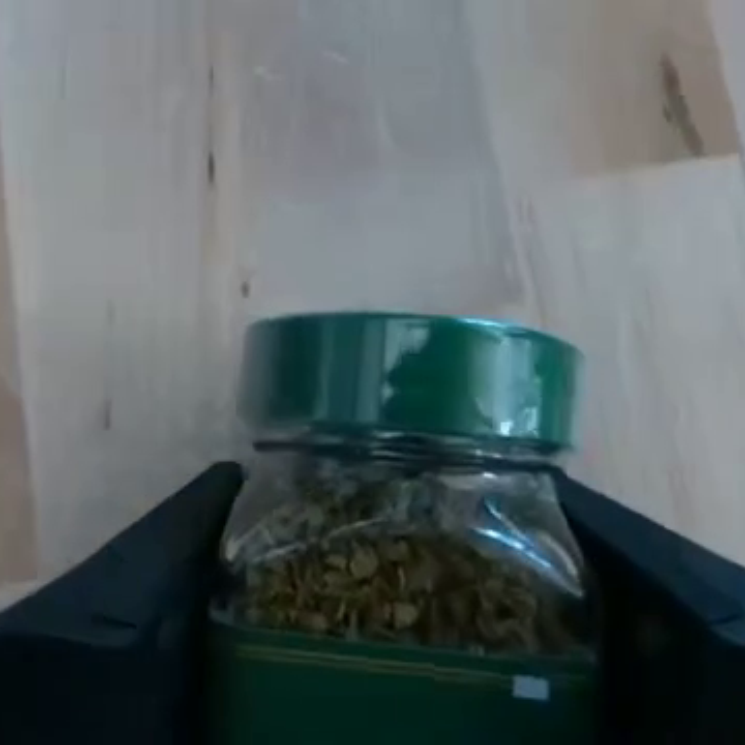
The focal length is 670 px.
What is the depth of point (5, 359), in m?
0.112
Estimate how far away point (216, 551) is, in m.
0.083
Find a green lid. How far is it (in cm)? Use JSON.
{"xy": [346, 371], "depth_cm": 7.6}
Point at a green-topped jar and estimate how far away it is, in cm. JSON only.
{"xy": [406, 630], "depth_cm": 7.0}
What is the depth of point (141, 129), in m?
0.116
